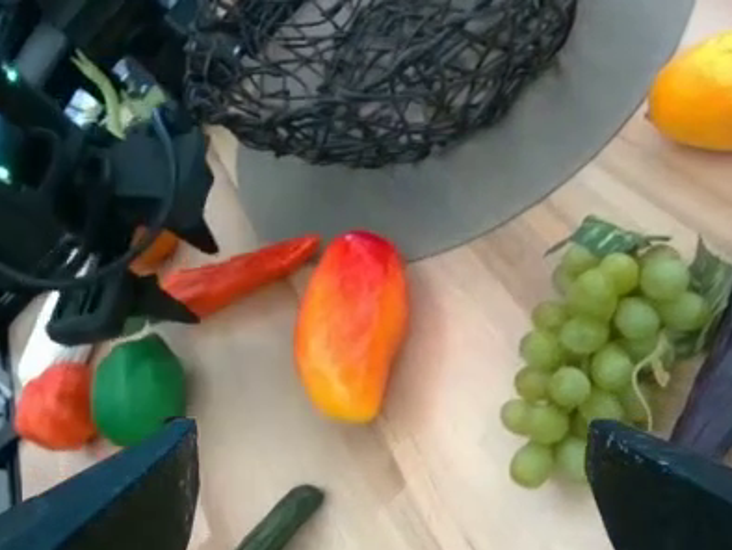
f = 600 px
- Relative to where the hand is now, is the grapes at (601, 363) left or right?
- Right, as far as I can tell.
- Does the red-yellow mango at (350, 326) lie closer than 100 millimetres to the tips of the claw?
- No
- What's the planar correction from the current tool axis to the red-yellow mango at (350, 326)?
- Move 0.8 centimetres left and 5.7 centimetres down.
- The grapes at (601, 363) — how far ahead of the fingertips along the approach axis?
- 14.7 centimetres in the pointing direction.
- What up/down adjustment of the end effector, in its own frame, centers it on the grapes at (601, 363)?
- It's 4.7 centimetres down in the gripper's frame.
